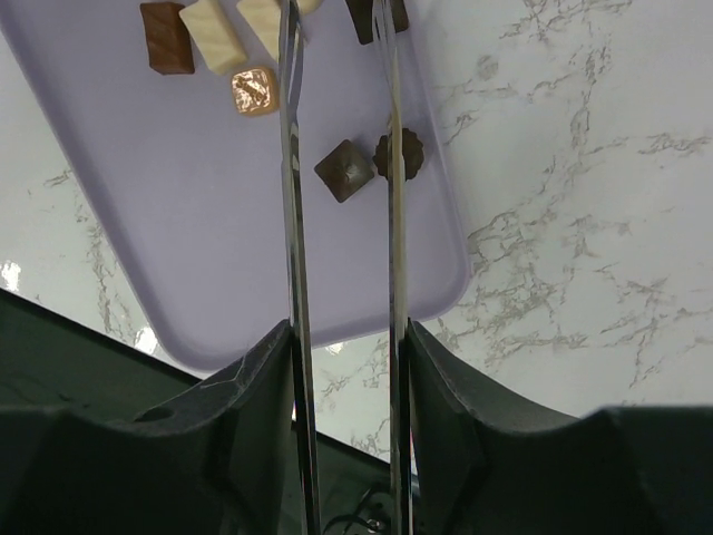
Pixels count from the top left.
From the camera's viewpoint, the closer of the point at <505, 358> and the point at <199, 68> is the point at <199, 68>.
In camera coordinates, the point at <658, 235> has a depth of 0.277 metres.
The point at <450, 55> lies at roughly 0.248 metres from the camera.
The point at <105, 49> is at a depth of 0.252 metres.
The photo places the point at <707, 165> at a depth of 0.262 metres.
The point at <159, 341> appears at a camera distance of 0.304 metres.
distance from the point at <105, 49> to the point at <707, 165> is roughly 0.367 metres
